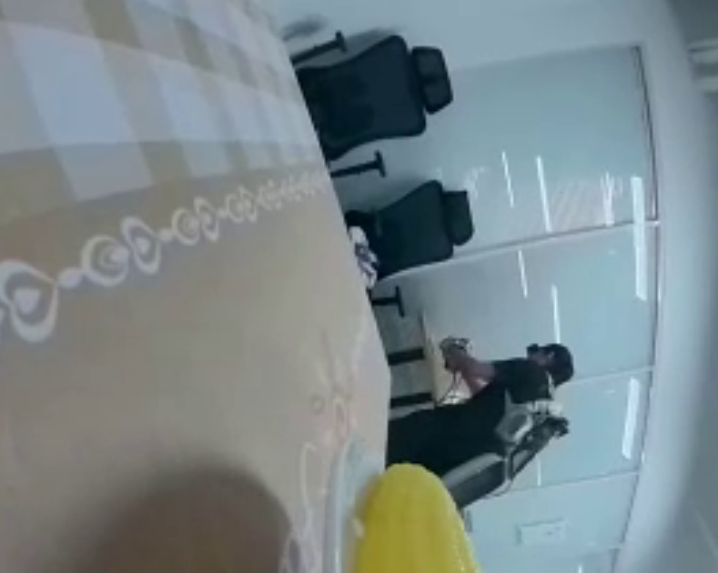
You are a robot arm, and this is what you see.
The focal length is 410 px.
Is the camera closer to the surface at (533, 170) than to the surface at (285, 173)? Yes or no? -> No
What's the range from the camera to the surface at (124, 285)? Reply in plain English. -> I'd say 0.11m.
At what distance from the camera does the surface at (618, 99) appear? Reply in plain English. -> About 2.26m from the camera.
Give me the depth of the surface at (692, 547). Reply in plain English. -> 2.87m.
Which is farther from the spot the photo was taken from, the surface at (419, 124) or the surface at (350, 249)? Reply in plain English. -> The surface at (419, 124) is farther.
